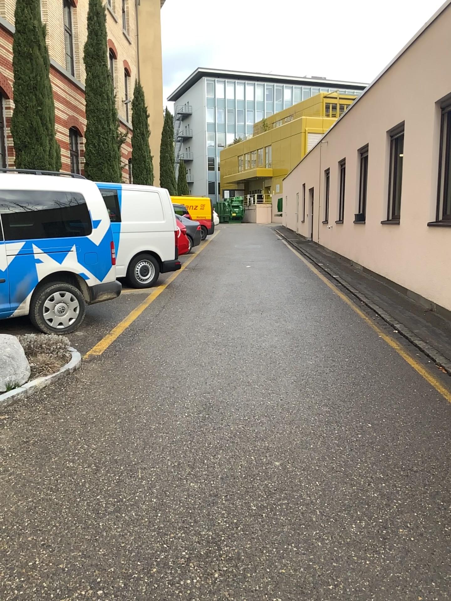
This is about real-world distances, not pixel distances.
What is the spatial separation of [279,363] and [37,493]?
2630mm

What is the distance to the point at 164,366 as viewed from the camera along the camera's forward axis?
466 cm

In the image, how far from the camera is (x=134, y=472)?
2.89 meters

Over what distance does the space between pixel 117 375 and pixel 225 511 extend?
84.3 inches

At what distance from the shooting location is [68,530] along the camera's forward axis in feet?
7.77

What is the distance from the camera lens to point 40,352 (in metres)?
4.43

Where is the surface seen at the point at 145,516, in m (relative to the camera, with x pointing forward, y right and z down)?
(2.49, -0.39, 1.11)

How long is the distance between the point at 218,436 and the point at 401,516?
126 centimetres

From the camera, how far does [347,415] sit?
3.72 m

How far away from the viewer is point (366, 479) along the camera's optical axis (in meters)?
2.87

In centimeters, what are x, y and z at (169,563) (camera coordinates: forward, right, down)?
(217, -24, 117)

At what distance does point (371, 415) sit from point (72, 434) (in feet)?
7.03

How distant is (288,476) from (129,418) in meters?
1.29

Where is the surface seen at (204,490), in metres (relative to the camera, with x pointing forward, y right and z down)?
(2.72, -0.11, 1.07)

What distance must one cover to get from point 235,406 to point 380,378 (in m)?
1.46

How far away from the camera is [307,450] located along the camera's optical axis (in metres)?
3.19

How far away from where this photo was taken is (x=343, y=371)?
462 centimetres

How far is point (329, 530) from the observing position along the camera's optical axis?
7.89 ft
